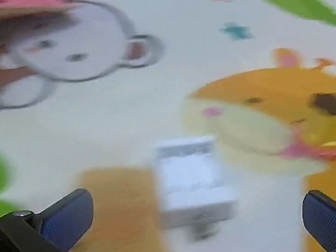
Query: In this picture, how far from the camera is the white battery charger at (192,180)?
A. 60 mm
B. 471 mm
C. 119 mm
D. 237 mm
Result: D
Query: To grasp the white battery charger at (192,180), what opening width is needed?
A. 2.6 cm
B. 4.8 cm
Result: B
